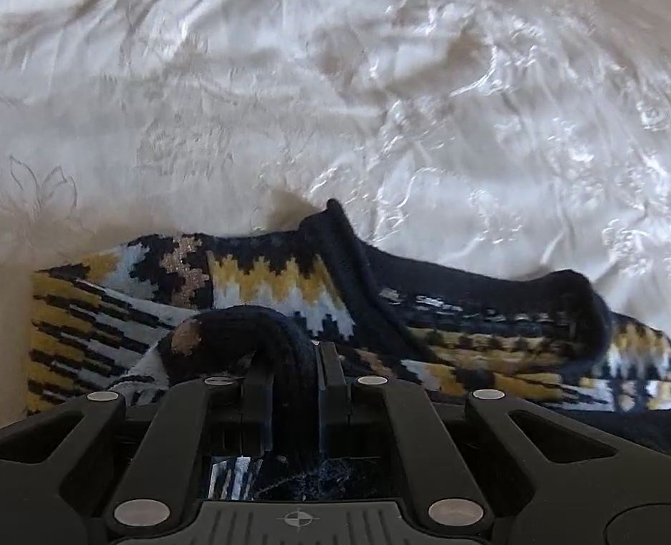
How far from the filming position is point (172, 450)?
0.076 metres

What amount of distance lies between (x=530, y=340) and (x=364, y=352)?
0.106 meters

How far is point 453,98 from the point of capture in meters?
0.401

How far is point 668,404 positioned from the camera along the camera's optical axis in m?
0.300

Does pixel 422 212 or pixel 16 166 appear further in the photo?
pixel 422 212

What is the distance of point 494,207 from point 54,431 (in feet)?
1.044

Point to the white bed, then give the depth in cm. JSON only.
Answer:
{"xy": [197, 8], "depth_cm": 36.5}

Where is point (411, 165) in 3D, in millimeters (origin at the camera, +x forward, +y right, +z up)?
(343, 51, 70)

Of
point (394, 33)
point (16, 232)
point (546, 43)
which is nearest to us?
point (16, 232)

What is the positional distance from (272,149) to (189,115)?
0.181 feet

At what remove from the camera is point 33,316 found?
0.674ft

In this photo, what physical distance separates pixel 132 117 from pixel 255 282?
0.429ft

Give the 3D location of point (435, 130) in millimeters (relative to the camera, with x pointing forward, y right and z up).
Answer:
(373, 74, 103)

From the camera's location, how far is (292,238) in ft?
0.892

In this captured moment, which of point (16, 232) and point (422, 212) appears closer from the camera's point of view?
point (16, 232)

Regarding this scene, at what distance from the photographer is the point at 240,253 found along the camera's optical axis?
253 millimetres

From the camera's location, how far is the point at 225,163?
0.291 m

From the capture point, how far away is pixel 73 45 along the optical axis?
302 millimetres
